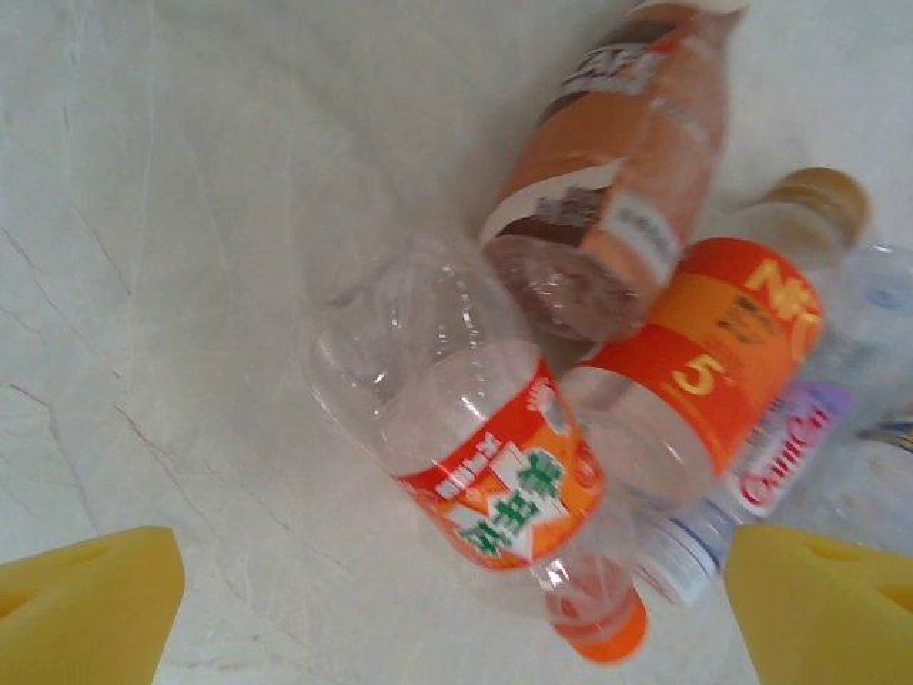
Query: With left and right reversed by mistake, which of the brown-labelled bottle at pixel (x=628, y=157) or the orange-capped bottle at pixel (x=485, y=471) would be picked as 'the one on the right'?
Result: the orange-capped bottle
Query: Should I tell a person facing the camera to turn to their left from the brown-labelled bottle at pixel (x=628, y=157) to find the orange-capped bottle at pixel (x=485, y=471)?
Result: no
Query: Trimming one side off the image so that the orange-labelled bottle at pixel (x=713, y=357) stays in, which side goes, the right or left?
Result: left
Query: Compared with the orange-labelled bottle at pixel (x=713, y=357), does the orange-capped bottle at pixel (x=485, y=471) have more room between it and the photo's top edge?
Result: yes
